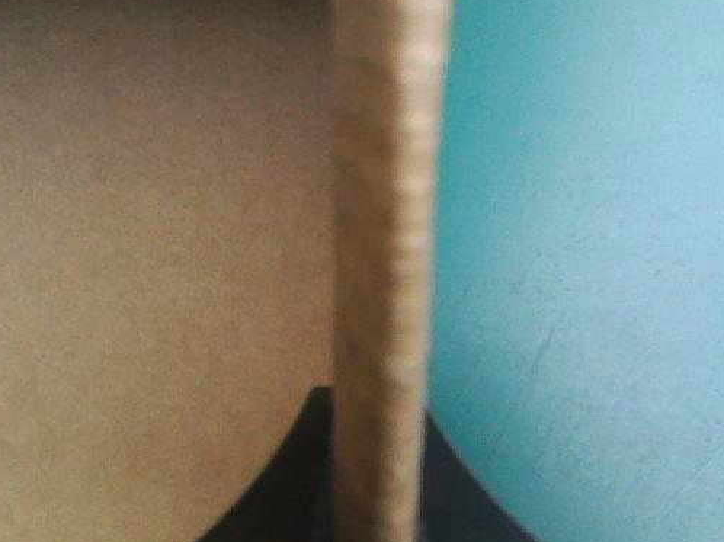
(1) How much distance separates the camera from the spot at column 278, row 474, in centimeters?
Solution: Roughly 9.0cm.
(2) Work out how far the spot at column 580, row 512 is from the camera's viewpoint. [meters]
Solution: Roughly 0.329m.
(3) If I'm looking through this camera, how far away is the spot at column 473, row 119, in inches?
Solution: Roughly 15.8in.
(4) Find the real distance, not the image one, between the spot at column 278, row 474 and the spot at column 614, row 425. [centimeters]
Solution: Roughly 28.1cm.
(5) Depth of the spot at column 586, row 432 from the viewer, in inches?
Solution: Roughly 13.3in.
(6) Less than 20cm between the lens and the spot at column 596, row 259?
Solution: No.
